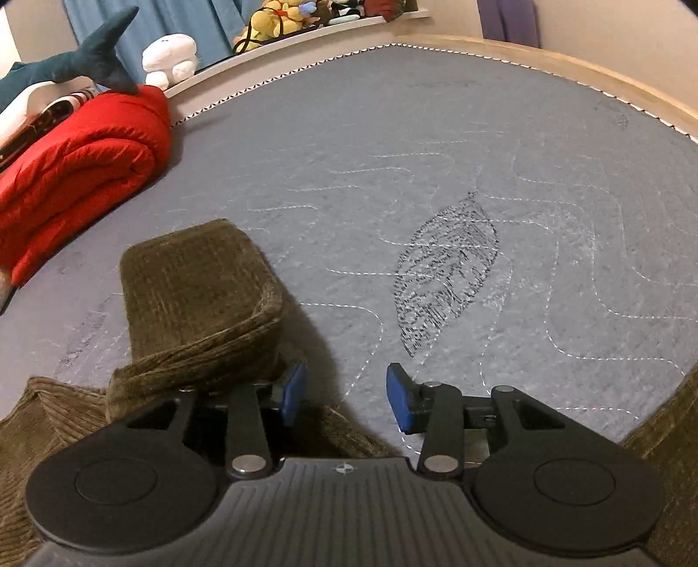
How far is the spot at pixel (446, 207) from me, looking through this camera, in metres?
0.239 metres

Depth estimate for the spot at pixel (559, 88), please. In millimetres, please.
395 millimetres

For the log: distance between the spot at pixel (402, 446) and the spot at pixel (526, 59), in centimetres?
81.4 centimetres

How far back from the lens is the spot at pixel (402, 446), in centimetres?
12.3 centimetres

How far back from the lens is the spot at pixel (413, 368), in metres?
0.160 metres

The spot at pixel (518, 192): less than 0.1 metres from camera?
no

